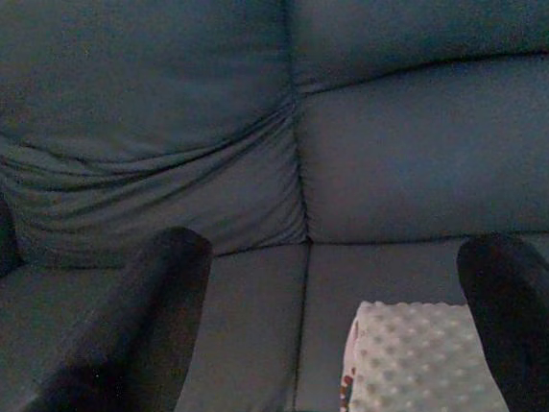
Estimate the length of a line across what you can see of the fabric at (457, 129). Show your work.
Actual span ≈ 25.0 cm
Endpoints: (453, 62), (464, 234)
Span in the image = √((464 − 453)² + (234 − 62)²) = 172 px
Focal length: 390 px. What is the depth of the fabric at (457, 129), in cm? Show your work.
Depth = focal length × actual span ÷ span in the image = 390 × 25.0 ÷ 172 = 56.7 cm
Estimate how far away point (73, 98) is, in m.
0.54
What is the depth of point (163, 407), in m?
0.07
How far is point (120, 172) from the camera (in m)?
0.59
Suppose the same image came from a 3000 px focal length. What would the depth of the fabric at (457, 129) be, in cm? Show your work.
Depth = focal length × actual span ÷ span in the image = 3000 × 25.0 ÷ 172 = 436.0 cm
